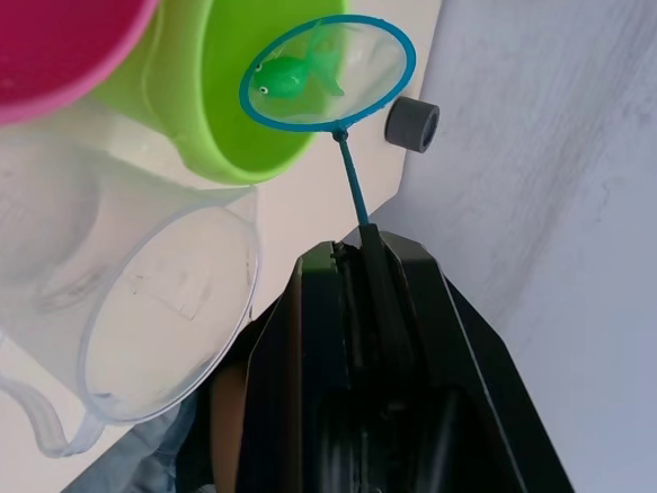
Q1. What is the distance between the surface at (200, 12) and the green fish near (293, 77), measured point to point in centimeters? Return JSON.
A1. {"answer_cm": 4.4}

Q2. I'm wondering how far the surface at (507, 354) is from the surface at (465, 153). In centimeters, please. Return JSON.
A2. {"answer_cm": 67.3}

Q3. Does the green fish near (293, 77) sit beyond the 10 centimetres mark from the camera? Return JSON.
A3. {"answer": true}

Q4. closer to camera: the surface at (465, 153) or the surface at (507, 354)? Return JSON.
A4. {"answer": "surface at (507, 354)"}

Q5. Please compute the straight-line distance between the surface at (176, 63) and the surface at (443, 320). In centimeters, please. Return JSON.
A5. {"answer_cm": 14.0}

Q6. How much is the distance from the surface at (104, 146) to the surface at (321, 12) in centimeters? Return JSON.
A6. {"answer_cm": 12.5}

Q7. Is it more than 35 centimetres from the camera to the surface at (104, 146)? Return JSON.
A7. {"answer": false}

